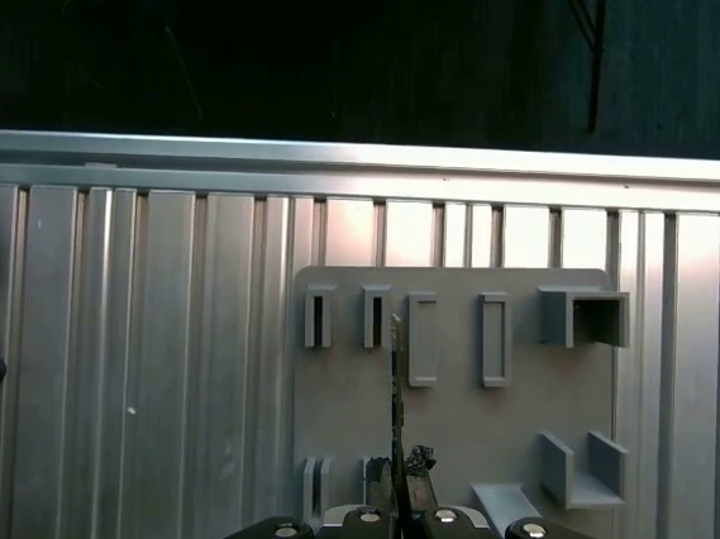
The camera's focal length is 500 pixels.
Q1. Is the gap between the camera and the holder plate seen at (519,415) smaller than 40 centimeters? Write 1 for yes and 0 for no.
A1. 1

Q2. I'd like the distance from the camera to pixel (96,515).
A2. approx. 32.7 centimeters

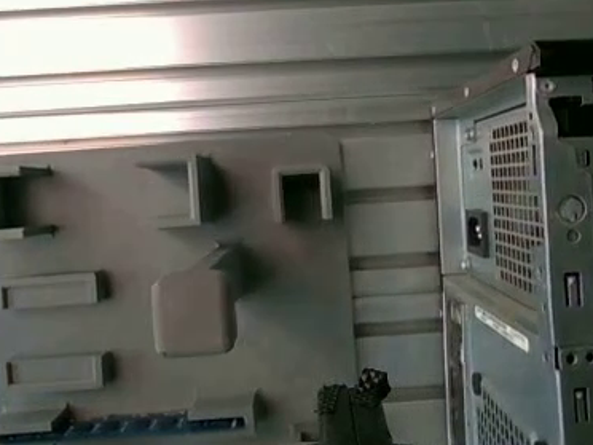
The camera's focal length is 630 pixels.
Q3. Is the gap between the camera and pixel (367,176) smaller than 20 centimeters? Write 1 for yes and 0 for no.
A3. 0

Q4. I'd like the distance from the camera to pixel (377,284).
A4. approx. 38.2 centimeters

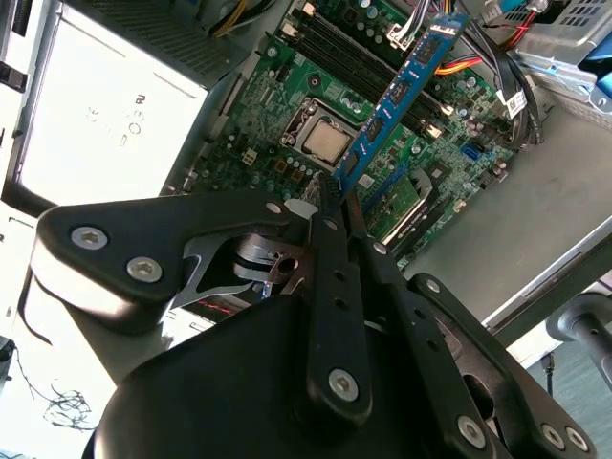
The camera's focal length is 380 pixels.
Q5. Is the gap between the camera and the ram seen at (397,96) smaller than 30 centimeters? Write 1 for yes and 0 for no.
A5. 1

Q6. I'd like the distance from the camera to the motherboard seen at (288,114).
A6. approx. 34.4 centimeters

